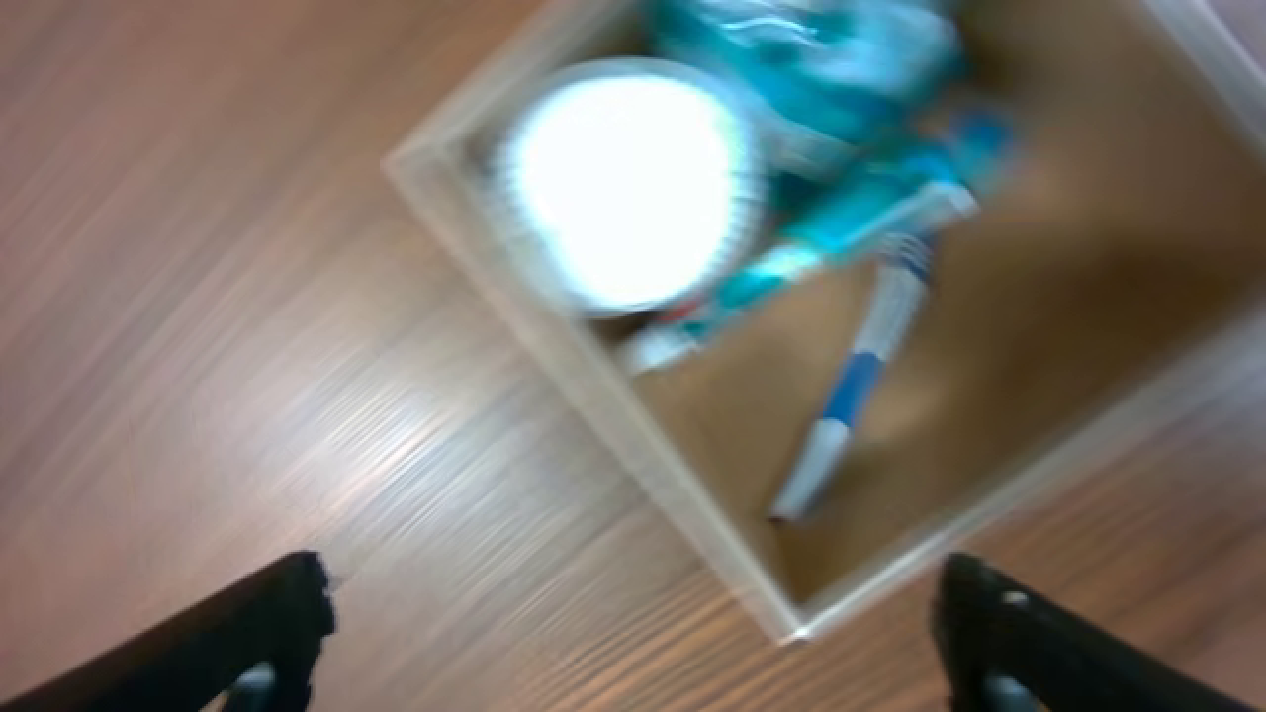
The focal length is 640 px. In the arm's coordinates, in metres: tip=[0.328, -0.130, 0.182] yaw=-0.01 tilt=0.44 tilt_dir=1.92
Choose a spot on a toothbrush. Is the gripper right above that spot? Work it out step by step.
Toothbrush: at (906, 264)
Where the gripper would land: (699, 413)
Gap right in the image ~ 0.086 m
Gap up in the image ~ 0.067 m
Image right, in the arm's axes = (cos(yaw), sin(yaw)) = (cos(-0.01), sin(-0.01)) = (1.000, -0.010)
Image up, in the arm's axes = (-sin(yaw), cos(yaw)) = (0.010, 1.000)
Move = gap right * image right + gap up * image up = 0.086 * (1.000, -0.010) + 0.067 * (0.010, 1.000) = (0.087, 0.066) m
New position = tip + move = (0.328, -0.130) + (0.087, 0.066) = (0.415, -0.064) m
Length of the move = sqrt(0.087**2 + 0.066**2) = 0.109 m
Lined up (within 0.02 m)? 0.109 >= 0.02, so no
